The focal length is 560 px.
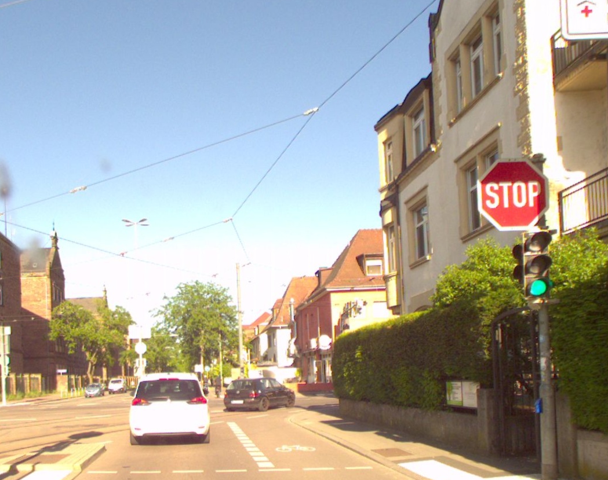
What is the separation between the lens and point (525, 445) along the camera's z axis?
31.1ft

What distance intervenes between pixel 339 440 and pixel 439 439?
206 centimetres

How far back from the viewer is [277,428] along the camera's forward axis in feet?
49.6

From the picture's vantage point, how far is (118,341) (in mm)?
72942

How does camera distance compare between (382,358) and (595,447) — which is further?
(382,358)

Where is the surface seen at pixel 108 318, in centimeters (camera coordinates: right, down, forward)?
(-2731, 1024, 7504)

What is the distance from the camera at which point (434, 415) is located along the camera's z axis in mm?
11177

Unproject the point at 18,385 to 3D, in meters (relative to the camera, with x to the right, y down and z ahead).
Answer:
(-29.10, 13.98, 51.85)

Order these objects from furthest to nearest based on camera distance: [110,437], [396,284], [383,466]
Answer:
[396,284] > [110,437] > [383,466]

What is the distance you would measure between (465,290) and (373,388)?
374cm

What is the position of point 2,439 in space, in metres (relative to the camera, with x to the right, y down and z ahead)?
(-7.90, 4.98, 12.94)

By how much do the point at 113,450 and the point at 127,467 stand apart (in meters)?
2.27

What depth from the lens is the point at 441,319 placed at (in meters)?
11.1

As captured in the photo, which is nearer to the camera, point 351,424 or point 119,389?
point 351,424

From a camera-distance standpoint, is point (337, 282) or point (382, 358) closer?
point (382, 358)

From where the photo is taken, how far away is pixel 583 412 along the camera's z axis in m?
7.18

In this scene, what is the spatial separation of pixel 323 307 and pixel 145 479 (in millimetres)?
37902

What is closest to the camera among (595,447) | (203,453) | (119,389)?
(595,447)

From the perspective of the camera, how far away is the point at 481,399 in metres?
9.52

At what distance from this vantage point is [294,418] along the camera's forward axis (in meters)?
17.5

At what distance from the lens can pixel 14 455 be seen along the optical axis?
9.00 m

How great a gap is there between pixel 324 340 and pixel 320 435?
2916cm

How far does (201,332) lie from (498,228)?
72301 mm
